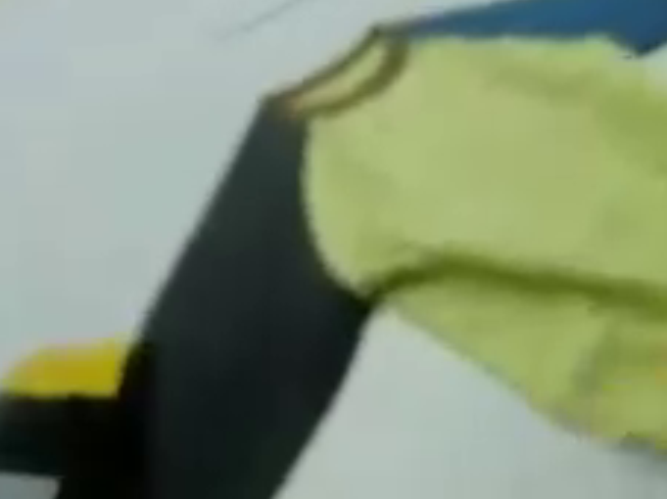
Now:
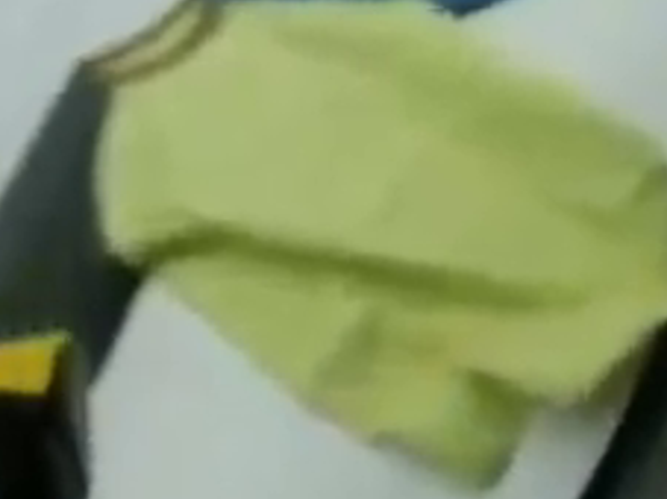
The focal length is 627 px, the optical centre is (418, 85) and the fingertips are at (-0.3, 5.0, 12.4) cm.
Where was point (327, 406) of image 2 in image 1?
[568, 414]
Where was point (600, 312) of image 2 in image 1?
out of view
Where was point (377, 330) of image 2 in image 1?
[615, 344]
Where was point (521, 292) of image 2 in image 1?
out of view
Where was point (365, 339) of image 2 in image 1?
[606, 353]
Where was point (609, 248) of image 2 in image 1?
out of view
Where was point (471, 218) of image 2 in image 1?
out of view
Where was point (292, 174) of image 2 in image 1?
[513, 204]
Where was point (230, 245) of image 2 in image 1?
[464, 272]
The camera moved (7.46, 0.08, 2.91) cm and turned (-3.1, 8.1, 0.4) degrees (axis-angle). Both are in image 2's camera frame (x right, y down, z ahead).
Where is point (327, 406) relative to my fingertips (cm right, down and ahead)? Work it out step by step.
Same point in image 1: (568, 414)
Lens distortion: too large to triangulate
Estimated depth ≈ 24.4 cm
Right of the camera ≈ -4.0 cm
Down from the camera ≈ 13.9 cm
From the fingertips = (right, down, depth) - fingertips = (-4.0, 13.9, 24.4) - (-0.3, 5.0, 12.4) = (-3.7, 8.9, 12.0) cm
Between the fingers? no
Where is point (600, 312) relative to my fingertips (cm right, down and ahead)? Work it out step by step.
Same point in image 1: out of view, so can't triangulate
Estimated depth ≈ 25.7 cm
Right of the camera ≈ 8.1 cm
Down from the camera ≈ 10.1 cm
From the fingertips = (right, down, depth) - fingertips = (8.1, 10.1, 25.7) - (-0.3, 5.0, 12.4) = (8.4, 5.1, 13.3) cm
Between the fingers? no
